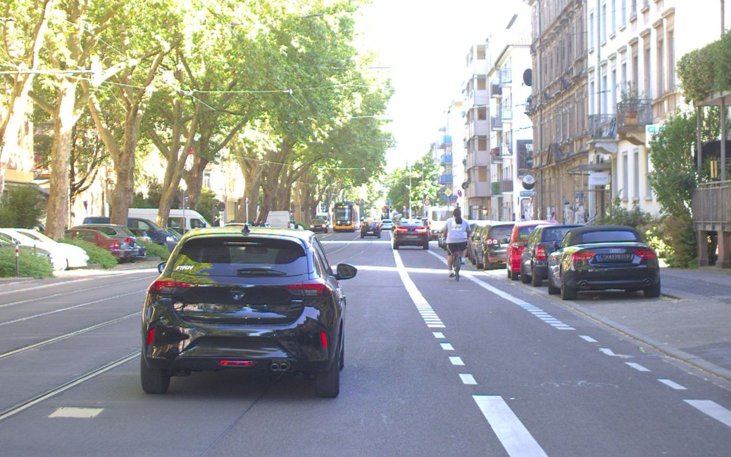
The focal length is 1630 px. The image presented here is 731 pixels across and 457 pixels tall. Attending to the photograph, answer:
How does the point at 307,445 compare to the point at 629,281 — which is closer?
the point at 307,445

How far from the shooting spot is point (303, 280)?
13.2 m

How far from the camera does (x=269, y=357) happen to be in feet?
42.0

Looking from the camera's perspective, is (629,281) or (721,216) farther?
(721,216)

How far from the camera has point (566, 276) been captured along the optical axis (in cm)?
3358

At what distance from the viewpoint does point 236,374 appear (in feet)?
42.5

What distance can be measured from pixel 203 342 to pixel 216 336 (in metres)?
0.13

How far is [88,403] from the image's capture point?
13.0 metres

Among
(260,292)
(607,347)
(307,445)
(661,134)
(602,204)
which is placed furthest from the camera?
(602,204)

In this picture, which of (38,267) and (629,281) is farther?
(38,267)

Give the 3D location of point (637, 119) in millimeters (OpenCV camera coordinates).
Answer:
(9992, -3976, 60069)

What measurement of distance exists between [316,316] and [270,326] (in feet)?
1.24

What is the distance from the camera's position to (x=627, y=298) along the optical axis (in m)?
31.6

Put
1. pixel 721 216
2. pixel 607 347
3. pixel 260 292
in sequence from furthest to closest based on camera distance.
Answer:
pixel 721 216, pixel 607 347, pixel 260 292

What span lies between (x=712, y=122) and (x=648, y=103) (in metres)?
14.4

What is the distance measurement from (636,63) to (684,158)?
22240 mm

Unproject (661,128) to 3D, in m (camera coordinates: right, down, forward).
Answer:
(9.53, -3.20, 52.79)

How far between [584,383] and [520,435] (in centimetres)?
426

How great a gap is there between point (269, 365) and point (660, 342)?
9.56m

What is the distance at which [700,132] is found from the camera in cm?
4461

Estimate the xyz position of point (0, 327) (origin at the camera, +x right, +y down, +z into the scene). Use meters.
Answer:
(-5.13, 1.37, 22.85)

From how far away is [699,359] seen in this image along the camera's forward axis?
1869cm

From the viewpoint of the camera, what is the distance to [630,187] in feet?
228
